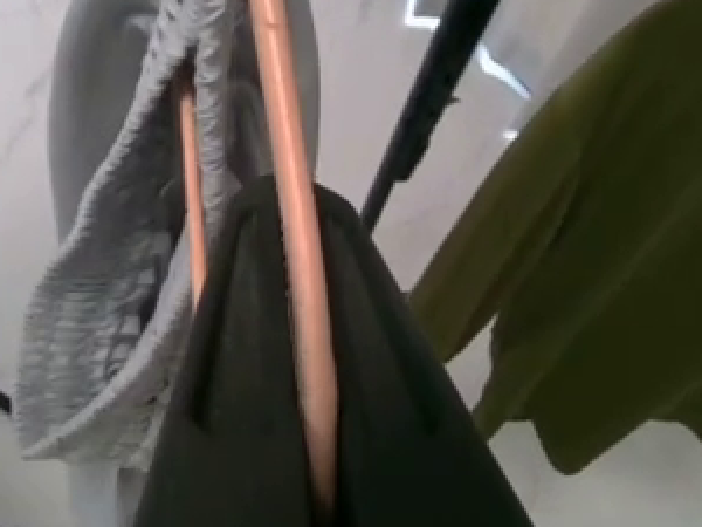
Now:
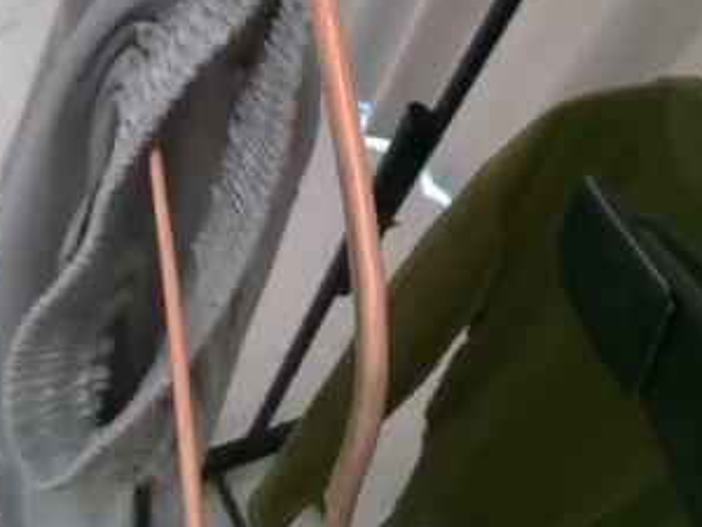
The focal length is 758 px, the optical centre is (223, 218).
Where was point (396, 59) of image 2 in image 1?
out of view
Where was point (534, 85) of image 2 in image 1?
out of view
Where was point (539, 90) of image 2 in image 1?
out of view
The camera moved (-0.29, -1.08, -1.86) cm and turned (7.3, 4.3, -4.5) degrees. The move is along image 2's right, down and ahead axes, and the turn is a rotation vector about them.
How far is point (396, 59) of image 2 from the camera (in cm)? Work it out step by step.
Same point in image 1: out of view, so can't triangulate
Depth by eye: about 176.2 cm
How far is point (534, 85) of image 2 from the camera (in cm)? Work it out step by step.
Same point in image 1: out of view, so can't triangulate
Depth by eye: about 148.7 cm
